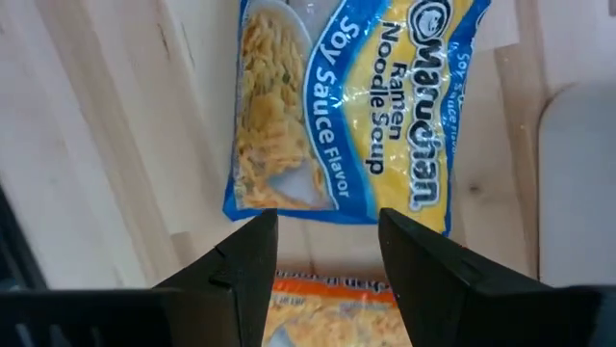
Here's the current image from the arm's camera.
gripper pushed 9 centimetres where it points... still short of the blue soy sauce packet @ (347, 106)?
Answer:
No
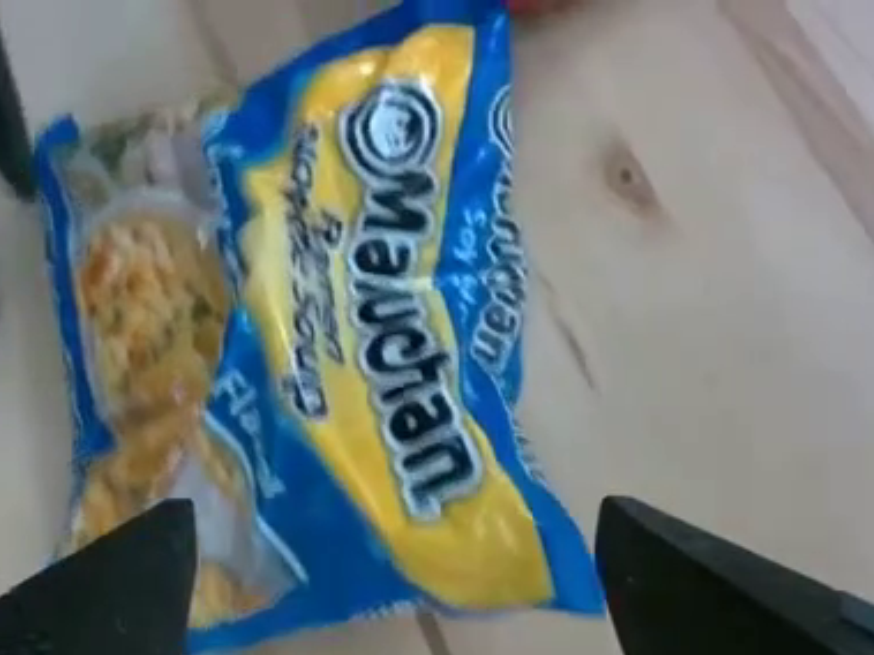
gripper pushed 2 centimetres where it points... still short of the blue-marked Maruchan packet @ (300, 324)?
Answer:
Yes
